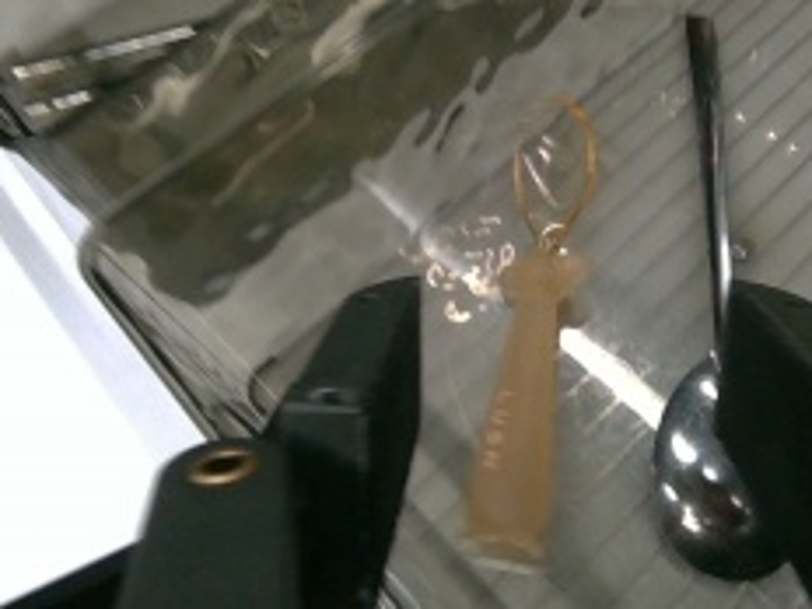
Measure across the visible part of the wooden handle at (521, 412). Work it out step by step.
Physical span ≈ 8.5 cm
Endpoints: (502, 559), (543, 254)
Span in pixels = √((543 - 502)² + (559 - 254)²) = 308 px
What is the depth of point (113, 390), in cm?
22.0
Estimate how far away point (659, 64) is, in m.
0.255
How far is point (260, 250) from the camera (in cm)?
20.8
